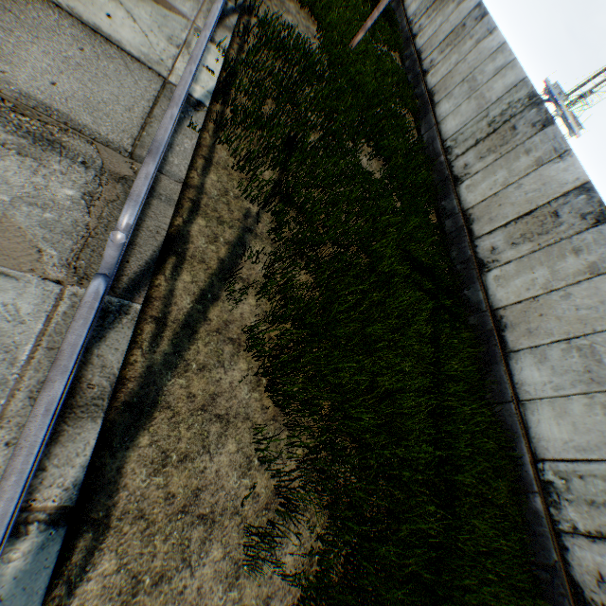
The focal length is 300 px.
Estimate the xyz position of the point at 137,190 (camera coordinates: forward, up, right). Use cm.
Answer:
(151, 56, -82)

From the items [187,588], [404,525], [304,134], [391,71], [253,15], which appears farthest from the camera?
[391,71]

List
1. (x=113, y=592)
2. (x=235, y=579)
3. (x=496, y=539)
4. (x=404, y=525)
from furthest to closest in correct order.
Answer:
1. (x=496, y=539)
2. (x=404, y=525)
3. (x=235, y=579)
4. (x=113, y=592)

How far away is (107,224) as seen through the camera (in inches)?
139

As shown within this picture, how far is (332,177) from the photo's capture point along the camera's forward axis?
23.5 feet

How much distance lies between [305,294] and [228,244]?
1429mm

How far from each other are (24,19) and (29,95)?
1.24m

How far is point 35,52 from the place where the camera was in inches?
148

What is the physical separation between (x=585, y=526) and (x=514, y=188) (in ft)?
27.1

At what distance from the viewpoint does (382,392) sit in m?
5.33

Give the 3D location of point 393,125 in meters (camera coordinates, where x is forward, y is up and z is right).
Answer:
(10.85, 6.36, 3.24)

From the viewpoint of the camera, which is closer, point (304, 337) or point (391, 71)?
point (304, 337)

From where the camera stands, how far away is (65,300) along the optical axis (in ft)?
9.87

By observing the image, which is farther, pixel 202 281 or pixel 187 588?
pixel 202 281

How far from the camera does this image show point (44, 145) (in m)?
3.42

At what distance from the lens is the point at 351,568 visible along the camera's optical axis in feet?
12.5

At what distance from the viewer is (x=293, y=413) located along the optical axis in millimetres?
4043

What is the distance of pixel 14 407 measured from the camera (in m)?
2.52

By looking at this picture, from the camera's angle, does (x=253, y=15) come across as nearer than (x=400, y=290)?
No

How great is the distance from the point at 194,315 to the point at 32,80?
3.36m

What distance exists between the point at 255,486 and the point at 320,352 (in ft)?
6.72

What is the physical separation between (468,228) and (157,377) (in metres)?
9.89

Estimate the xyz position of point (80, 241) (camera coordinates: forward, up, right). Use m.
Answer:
(3.28, 0.66, -2.41)
